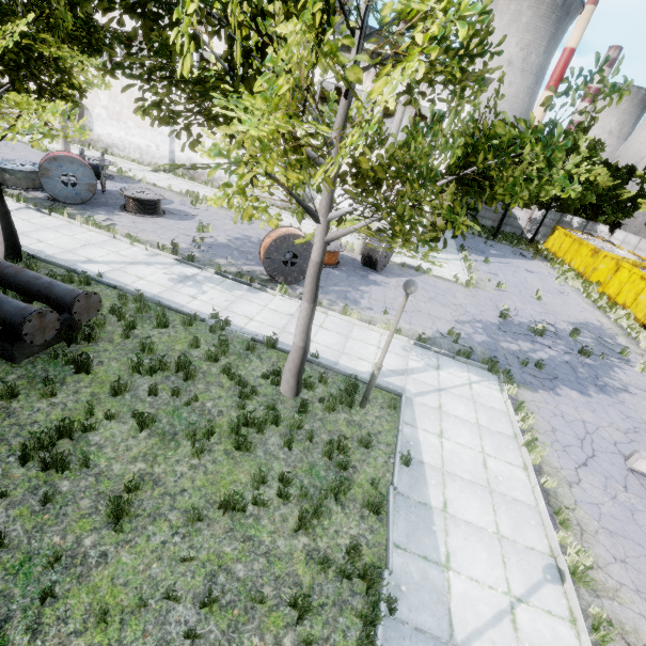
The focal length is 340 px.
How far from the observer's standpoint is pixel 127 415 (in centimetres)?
662

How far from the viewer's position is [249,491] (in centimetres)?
594

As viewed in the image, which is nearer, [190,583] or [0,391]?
[190,583]

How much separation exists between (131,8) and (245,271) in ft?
34.0

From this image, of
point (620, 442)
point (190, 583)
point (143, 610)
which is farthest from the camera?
point (620, 442)

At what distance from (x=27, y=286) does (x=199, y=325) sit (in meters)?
3.85

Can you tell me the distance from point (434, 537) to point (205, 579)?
380 centimetres

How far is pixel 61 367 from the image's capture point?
23.7 feet

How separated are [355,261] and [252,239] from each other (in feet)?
17.8

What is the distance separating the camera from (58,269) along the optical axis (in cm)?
1044

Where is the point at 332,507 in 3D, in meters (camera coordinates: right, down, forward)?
(0.17, 3.24, 6.06)

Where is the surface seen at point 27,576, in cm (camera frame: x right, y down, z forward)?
(-370, 317, 430)

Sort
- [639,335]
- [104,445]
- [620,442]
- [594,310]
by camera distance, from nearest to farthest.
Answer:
[104,445] → [620,442] → [639,335] → [594,310]

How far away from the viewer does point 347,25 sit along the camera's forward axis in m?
4.00

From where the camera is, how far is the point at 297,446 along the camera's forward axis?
699cm

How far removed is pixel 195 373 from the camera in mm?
8068

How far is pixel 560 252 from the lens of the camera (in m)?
33.3

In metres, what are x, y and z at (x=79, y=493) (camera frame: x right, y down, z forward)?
(-3.73, 2.61, 5.25)

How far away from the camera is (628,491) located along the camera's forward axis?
27.0 feet

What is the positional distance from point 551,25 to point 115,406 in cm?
11488

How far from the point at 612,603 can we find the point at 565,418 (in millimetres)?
5333

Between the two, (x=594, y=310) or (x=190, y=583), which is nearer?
(x=190, y=583)

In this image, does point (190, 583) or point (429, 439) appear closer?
point (190, 583)
